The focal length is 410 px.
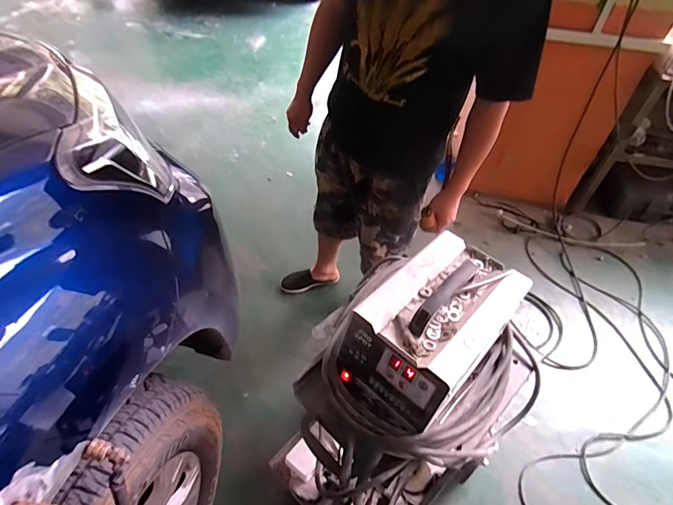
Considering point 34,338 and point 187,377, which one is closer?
point 34,338

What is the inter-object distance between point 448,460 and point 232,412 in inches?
36.56

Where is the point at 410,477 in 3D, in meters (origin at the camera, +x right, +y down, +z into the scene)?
(0.223, 0.672, 1.235)

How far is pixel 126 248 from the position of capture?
77.1 centimetres

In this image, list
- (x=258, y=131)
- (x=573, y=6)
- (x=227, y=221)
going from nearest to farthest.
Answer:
(x=573, y=6) → (x=227, y=221) → (x=258, y=131)

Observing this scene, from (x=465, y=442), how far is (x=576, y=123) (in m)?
1.513

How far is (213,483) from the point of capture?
1.176 meters

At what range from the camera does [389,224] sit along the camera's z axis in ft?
4.082

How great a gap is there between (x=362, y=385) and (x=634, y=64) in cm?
161.7

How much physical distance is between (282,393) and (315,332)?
638 millimetres

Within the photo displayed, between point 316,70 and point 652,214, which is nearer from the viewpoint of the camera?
point 316,70

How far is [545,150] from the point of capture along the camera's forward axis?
1882mm

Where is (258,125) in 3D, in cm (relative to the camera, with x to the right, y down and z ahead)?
(-50.6, -82.4, 268.7)

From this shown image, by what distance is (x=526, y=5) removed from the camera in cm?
78.9

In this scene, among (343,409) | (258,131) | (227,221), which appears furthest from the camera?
(258,131)

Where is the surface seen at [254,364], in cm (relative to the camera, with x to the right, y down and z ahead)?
(-30.5, 41.8, 154.1)

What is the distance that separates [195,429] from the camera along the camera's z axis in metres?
0.952

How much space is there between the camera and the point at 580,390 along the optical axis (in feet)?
5.133

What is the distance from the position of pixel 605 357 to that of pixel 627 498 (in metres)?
0.525

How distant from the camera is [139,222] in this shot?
0.772 m

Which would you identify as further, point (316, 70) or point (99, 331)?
point (316, 70)

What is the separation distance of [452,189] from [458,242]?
248mm

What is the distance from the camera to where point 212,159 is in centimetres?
246.1
